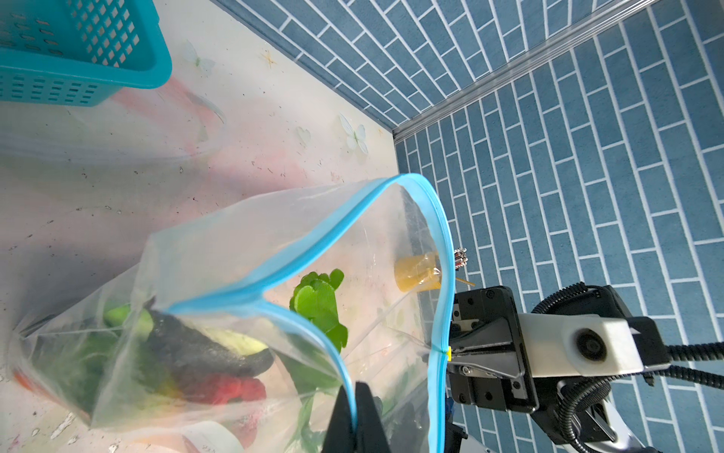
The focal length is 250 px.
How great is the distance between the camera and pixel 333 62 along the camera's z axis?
0.585 metres

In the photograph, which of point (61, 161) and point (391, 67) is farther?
point (391, 67)

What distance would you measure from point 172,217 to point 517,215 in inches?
29.33

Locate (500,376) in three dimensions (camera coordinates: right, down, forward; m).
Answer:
(0.119, 0.097, 0.204)

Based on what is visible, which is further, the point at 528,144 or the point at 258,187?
the point at 528,144

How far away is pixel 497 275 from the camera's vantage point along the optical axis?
691 mm

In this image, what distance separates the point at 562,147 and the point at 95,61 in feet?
2.773

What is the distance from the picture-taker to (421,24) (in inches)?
20.79

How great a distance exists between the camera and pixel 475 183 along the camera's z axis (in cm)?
73.3

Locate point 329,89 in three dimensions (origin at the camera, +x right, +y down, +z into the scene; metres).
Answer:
(-0.057, -0.352, 0.604)

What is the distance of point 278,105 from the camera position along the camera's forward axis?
474 millimetres

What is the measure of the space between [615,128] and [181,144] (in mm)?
835

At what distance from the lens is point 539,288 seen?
0.630 m

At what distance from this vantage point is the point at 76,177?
0.254 metres

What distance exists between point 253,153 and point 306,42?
287 millimetres
